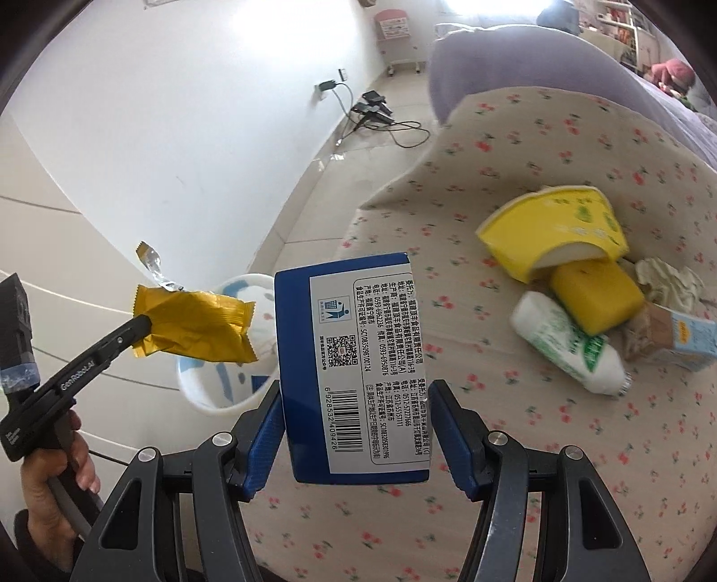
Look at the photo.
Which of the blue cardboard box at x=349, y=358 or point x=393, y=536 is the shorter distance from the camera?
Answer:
blue cardboard box at x=349, y=358
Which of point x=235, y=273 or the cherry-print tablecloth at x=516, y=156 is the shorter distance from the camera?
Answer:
cherry-print tablecloth at x=516, y=156
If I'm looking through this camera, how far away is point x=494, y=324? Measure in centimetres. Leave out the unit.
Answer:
20.9
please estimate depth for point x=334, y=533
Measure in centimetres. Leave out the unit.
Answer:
16.0
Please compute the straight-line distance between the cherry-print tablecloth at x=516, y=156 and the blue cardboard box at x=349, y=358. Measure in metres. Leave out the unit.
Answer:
0.220
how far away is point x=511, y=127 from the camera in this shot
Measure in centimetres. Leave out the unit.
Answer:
16.8
